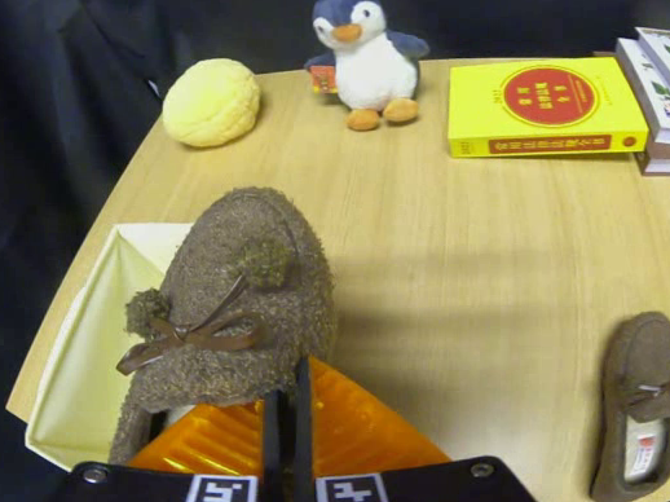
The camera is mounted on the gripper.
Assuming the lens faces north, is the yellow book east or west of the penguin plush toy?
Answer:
east
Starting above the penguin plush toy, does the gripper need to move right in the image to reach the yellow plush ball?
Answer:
no
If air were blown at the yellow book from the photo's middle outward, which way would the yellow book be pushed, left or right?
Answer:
right
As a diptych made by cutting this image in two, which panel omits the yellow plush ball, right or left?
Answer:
right
